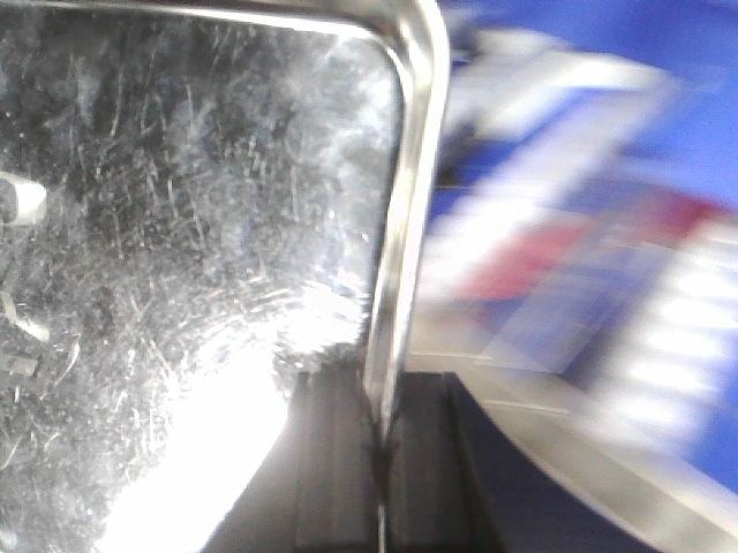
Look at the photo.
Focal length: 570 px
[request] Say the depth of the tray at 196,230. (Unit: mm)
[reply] 134
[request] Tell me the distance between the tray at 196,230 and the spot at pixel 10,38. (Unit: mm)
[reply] 76
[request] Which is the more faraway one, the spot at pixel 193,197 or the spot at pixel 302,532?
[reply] spot at pixel 193,197
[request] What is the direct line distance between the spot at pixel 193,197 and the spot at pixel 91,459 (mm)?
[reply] 70
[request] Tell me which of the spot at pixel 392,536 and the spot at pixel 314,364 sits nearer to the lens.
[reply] spot at pixel 392,536
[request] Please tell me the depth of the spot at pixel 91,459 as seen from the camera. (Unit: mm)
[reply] 142
